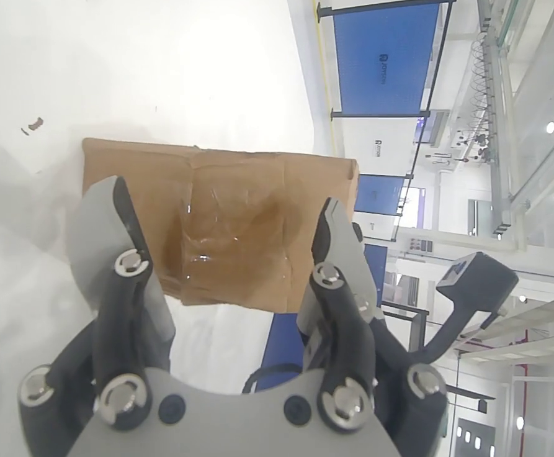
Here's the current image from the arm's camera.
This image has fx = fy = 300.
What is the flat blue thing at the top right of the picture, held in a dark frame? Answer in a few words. A blue partition panel
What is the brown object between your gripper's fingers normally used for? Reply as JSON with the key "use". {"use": "packing, storing or shipping items"}
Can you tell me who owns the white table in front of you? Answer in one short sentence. I can't tell who owns it from the photo.
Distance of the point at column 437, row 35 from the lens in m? Around 2.79m.
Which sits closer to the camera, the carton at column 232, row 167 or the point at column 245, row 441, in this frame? The point at column 245, row 441 is nearer the lens.
